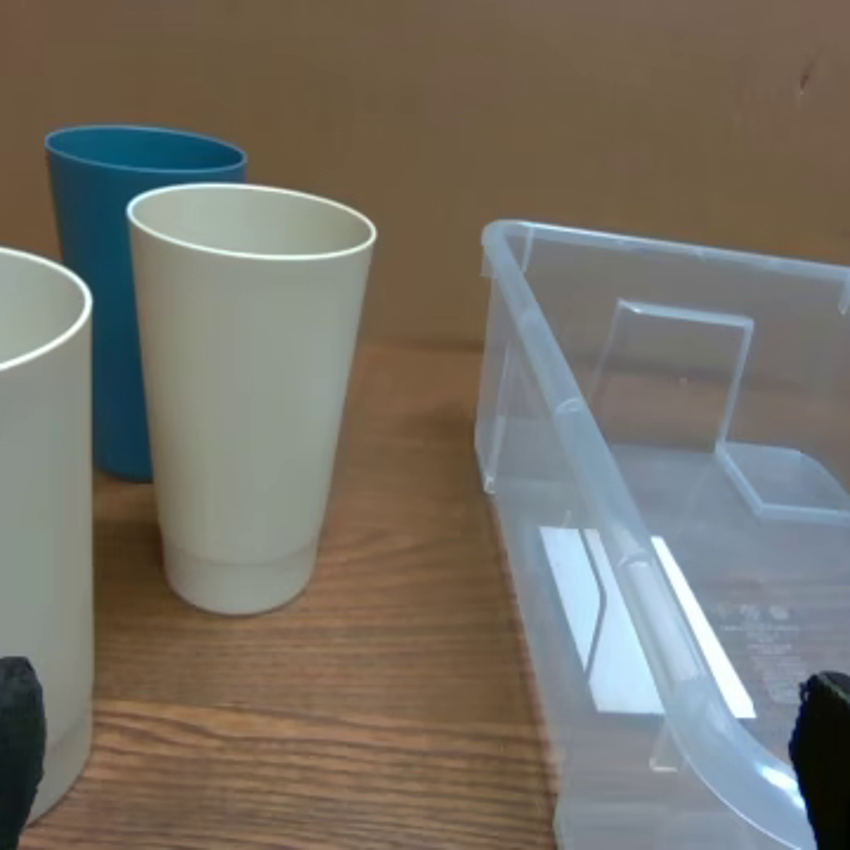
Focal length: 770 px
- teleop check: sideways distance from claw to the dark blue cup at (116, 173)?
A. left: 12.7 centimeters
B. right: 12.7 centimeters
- A.
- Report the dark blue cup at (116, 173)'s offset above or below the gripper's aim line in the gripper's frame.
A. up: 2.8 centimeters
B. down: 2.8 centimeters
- A.
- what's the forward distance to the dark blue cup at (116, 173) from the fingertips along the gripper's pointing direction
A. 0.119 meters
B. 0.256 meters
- B.
